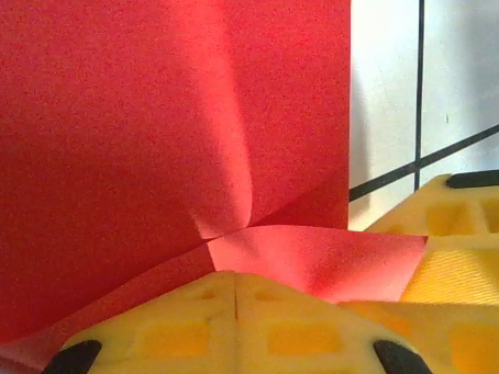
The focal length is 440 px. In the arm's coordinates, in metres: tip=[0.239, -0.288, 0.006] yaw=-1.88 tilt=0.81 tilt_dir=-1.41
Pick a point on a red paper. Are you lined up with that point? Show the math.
Red paper: pixel (93, 69)
Going straight down, the gripper lands at: (225, 293)
Offset right in the image ≈ -0.028 m
Offset up in the image ≈ 0.048 m
Image right, in the arm's axes = (cos(yaw), sin(yaw)) = (cos(-1.88), sin(-1.88)) = (-0.304, -0.953)
Image up, in the arm's axes = (-sin(yaw), cos(yaw)) = (0.953, -0.304)
Move = offset right × image right + offset up × image up = -0.028 × (-0.304, -0.953) + 0.048 × (0.953, -0.304) = (0.054, 0.012) m
Target = tip + move = (0.239, -0.288) + (0.054, 0.012) = (0.293, -0.276) m
Length of the move = √(0.054² + 0.012²) = 0.055 m
Lined up (within 0.02 m)? 0.055 ≥ 0.02, so no
